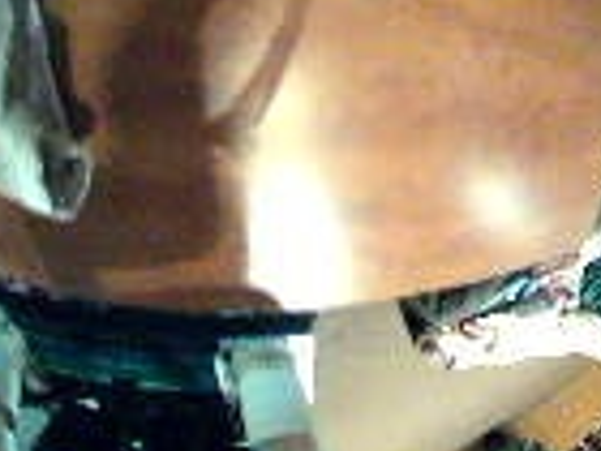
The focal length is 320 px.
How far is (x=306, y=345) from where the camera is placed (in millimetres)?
493

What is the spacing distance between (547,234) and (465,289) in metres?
0.38

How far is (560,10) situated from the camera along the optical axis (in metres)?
0.21

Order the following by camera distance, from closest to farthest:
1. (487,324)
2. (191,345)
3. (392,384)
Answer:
(191,345) → (487,324) → (392,384)

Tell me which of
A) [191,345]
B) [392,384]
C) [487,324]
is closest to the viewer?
[191,345]

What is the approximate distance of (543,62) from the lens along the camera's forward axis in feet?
0.80

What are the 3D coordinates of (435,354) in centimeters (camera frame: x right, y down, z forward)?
(35.5, 39.5, 90.7)

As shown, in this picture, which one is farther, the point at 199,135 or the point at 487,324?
the point at 487,324

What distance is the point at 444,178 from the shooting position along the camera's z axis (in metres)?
0.31

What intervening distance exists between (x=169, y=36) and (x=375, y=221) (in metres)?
0.24

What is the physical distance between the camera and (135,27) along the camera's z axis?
0.20m

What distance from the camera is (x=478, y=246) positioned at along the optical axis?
379 millimetres

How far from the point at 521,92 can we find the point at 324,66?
218mm

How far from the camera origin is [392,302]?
5.197ft

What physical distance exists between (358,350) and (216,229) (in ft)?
5.39

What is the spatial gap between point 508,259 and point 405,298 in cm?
43.4

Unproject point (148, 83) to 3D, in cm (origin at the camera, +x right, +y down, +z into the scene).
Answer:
(-11.8, -9.2, 22.5)

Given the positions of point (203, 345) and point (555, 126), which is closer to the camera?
point (555, 126)

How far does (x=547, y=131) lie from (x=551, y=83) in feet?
0.20

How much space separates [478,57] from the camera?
236mm

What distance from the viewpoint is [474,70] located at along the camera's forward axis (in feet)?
0.80

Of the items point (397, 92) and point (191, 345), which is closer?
point (397, 92)

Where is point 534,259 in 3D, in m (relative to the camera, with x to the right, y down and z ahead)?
(0.349, 0.080, 0.432)
